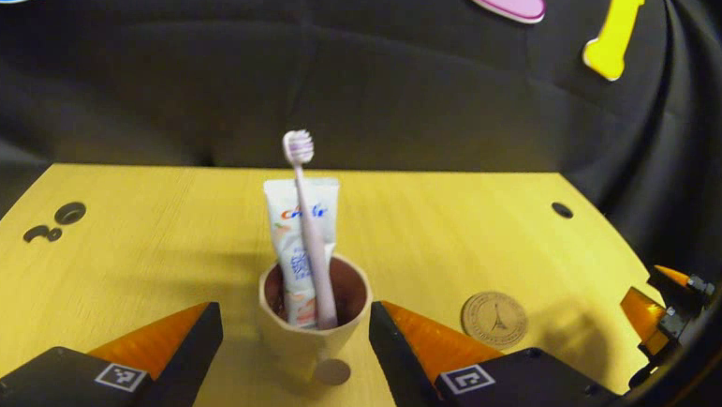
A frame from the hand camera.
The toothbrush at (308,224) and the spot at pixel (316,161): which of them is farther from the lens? spot at pixel (316,161)
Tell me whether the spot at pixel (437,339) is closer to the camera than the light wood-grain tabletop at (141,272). Yes.
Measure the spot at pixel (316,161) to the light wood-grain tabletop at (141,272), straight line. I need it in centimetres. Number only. 28.8
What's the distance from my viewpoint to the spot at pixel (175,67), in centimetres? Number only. 24.7
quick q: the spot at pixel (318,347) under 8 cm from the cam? No.
